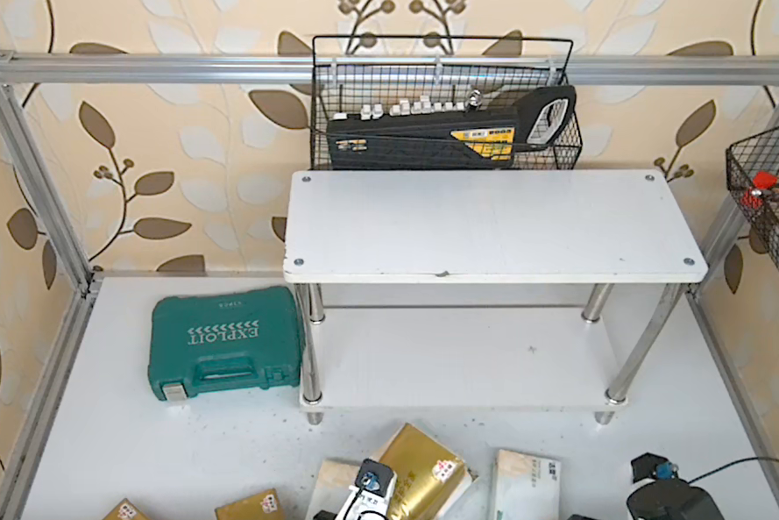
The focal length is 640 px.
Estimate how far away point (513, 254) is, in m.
0.771
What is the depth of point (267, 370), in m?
1.035
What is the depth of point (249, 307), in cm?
112.3
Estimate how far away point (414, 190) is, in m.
0.858
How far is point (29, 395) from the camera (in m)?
1.117
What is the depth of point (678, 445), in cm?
100.0
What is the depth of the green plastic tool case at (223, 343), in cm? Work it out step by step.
Edges: (218, 293), (228, 393)
Physical size ≈ 18.0 cm
Apparent size = √((228 - 218)² + (393 - 293)²) = 100 px
Distance from the camera = focal length × physical size / apparent size = 640 × 18.0 / 100 = 115.2 cm
